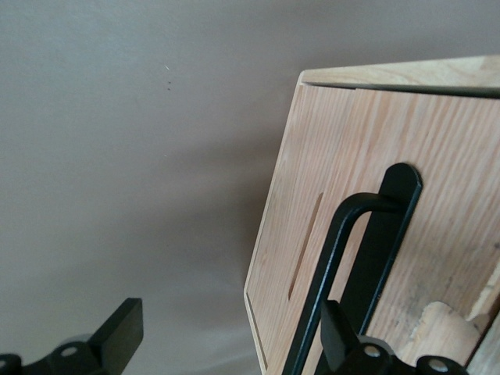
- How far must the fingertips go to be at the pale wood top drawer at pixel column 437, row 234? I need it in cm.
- roughly 10.6 cm
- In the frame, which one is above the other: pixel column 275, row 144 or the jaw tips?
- pixel column 275, row 144
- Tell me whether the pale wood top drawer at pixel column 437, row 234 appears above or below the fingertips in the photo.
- above
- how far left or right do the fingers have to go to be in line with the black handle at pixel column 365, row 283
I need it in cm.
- right 7.7 cm
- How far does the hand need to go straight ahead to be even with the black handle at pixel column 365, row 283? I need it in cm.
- roughly 1.0 cm
